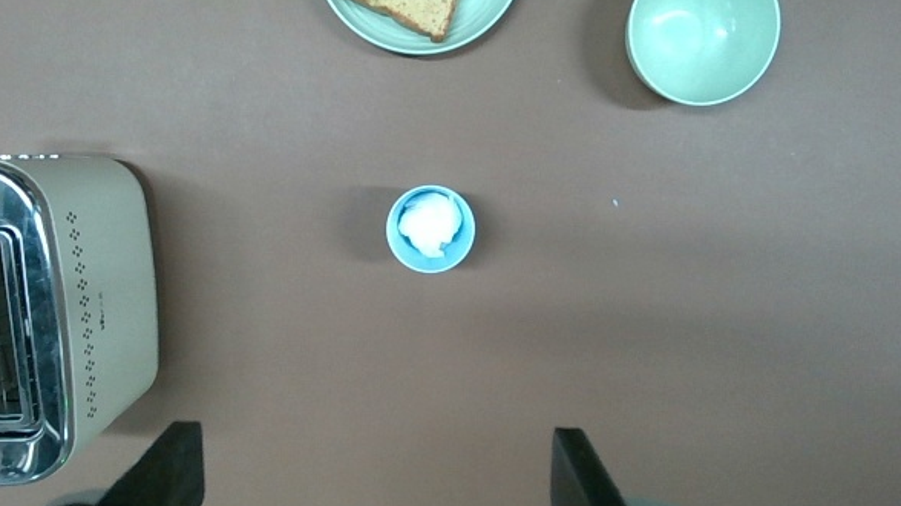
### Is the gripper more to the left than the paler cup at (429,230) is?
Yes.

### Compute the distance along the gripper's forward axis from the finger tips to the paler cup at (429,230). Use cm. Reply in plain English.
Along the tool axis, the paler cup at (429,230) sits beyond the tool tip by 40.4 centimetres.

